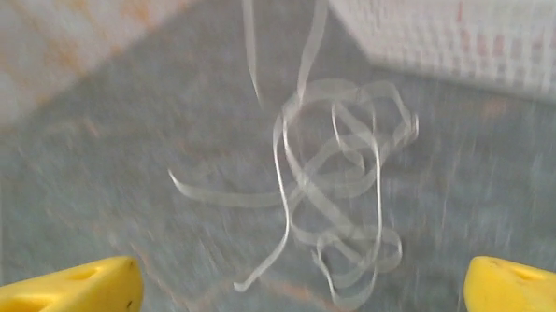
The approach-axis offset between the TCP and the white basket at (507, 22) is 132 mm.
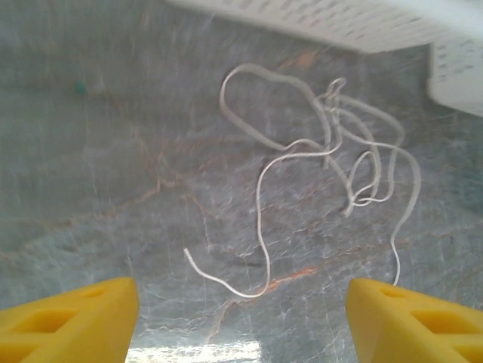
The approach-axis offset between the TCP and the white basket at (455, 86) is 212 mm.
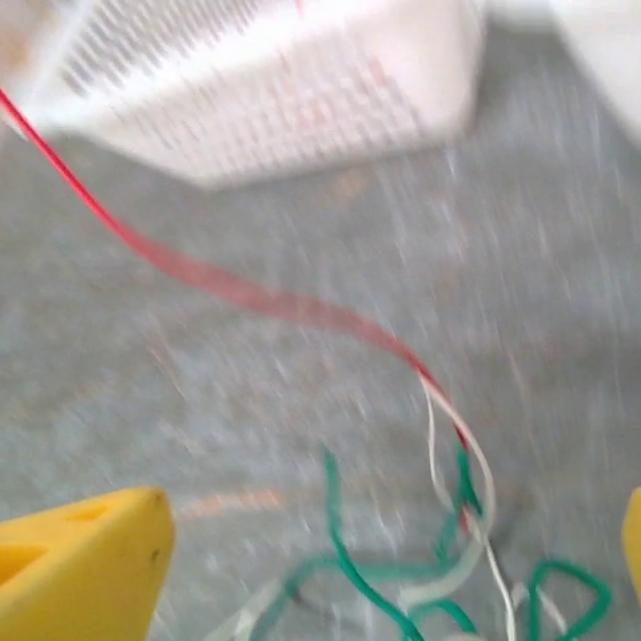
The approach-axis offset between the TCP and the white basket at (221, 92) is 183 mm.
